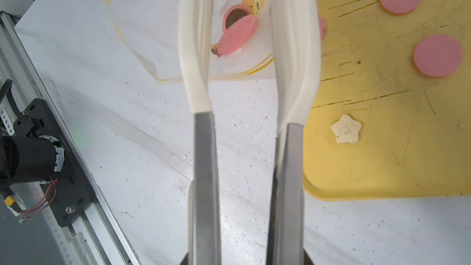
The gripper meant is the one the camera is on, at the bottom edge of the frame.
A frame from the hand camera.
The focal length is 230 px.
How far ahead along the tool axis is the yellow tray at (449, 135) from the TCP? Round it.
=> 15 centimeters
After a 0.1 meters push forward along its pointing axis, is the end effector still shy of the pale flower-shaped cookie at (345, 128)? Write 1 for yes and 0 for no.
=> 1
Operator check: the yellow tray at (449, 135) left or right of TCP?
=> Right
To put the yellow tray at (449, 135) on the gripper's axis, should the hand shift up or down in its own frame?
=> Down
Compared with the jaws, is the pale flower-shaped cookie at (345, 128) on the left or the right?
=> Right
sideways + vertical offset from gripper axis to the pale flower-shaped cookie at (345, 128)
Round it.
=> Right: 11 centimeters, down: 3 centimeters
